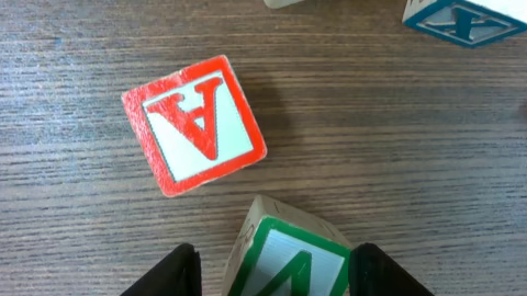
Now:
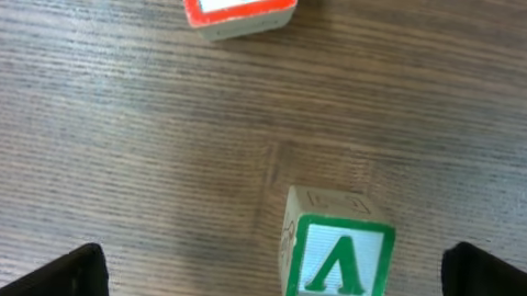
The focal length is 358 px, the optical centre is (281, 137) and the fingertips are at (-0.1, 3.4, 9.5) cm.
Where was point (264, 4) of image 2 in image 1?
[235, 162]
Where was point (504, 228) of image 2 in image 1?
out of view
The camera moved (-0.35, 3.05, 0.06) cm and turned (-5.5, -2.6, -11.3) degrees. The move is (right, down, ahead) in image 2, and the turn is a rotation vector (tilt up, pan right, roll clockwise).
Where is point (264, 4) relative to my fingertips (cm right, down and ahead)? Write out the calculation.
Same point in image 1: (235, 162)
Lens distortion: small
Without the rotation = (235, 162) rotated by (5.5, 2.6, 11.3) degrees = (251, 120)
Parallax in y = 120 - 4 = 116 px
Pixels from centre = 120 - 137 = -17 px
Depth = (focal length · move down - pixels from centre · move ahead) / parallax = (358 · 3.05 - (-17) · 0.06) / 116 = (1091.9 - (-1.02)) / 116 = 1092.92 / 116 = 9.4 cm
Right of the camera = (x - centre x) · depth / focal length = (264 - 281) · 9.4 / 358 = -0.4 cm
Down from the camera = (y - centre y) · depth / focal length = (4 - 137) · 9.4 / 358 = -3.5 cm
Offset = (right, down, depth) - fingertips = (-0.4, -3.5, 9.4) - (-0.1, 3.4, 9.5) = (-0.3, -6.9, -0.1) cm
Is that point where the fingertips would close? no
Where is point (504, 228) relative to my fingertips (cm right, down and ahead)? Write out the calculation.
Same point in image 1: out of view, so can't triangulate
Estimated depth ≈ 13.9 cm
Right of the camera ≈ 8.8 cm
Down from the camera ≈ 3.6 cm
Offset = (right, down, depth) - fingertips = (8.8, 3.6, 13.9) - (-0.1, 3.4, 9.5) = (8.9, 0.2, 4.4) cm
Is that point where the fingertips would close? no
